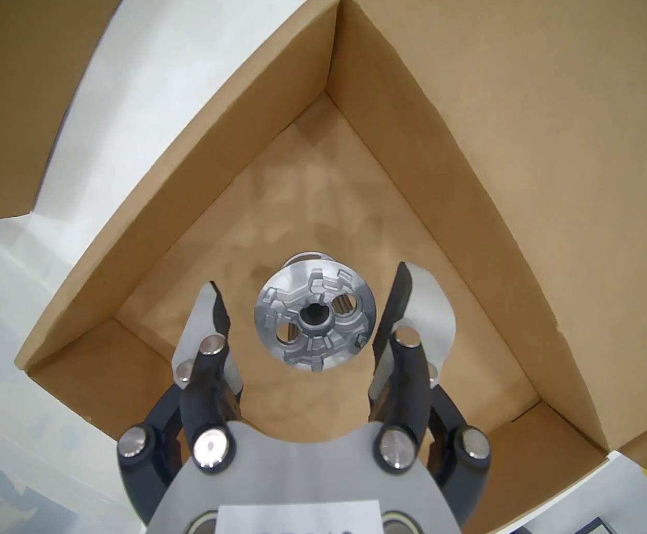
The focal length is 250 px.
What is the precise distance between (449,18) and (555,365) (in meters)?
0.19

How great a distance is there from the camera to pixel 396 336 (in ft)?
0.27

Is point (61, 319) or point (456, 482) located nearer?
point (456, 482)

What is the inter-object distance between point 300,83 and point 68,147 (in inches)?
6.14

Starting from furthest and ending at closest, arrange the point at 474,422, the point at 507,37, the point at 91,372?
the point at 474,422, the point at 91,372, the point at 507,37

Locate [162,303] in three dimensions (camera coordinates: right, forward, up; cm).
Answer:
(-11.7, 17.5, -2.7)

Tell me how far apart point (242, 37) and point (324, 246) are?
13.5cm

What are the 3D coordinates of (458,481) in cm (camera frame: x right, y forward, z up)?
(3.6, 6.3, -5.7)

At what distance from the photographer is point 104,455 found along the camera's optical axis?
22.2 centimetres

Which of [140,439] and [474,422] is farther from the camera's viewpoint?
[474,422]

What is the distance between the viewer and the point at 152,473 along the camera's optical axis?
6.3 centimetres

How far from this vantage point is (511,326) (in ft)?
0.55

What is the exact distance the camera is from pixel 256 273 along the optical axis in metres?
0.17

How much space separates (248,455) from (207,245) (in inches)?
5.47

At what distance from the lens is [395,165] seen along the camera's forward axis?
0.467 ft

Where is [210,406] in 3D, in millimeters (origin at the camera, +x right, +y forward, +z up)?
(-31, 66, -39)

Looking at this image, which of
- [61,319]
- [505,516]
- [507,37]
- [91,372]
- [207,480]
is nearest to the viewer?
[207,480]

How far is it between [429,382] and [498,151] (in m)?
0.09

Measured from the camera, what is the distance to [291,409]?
208mm

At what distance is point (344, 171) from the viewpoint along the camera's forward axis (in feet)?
0.52

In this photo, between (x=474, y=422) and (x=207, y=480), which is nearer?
(x=207, y=480)

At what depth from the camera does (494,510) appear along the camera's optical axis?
0.577 ft

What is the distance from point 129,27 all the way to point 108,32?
0.047ft
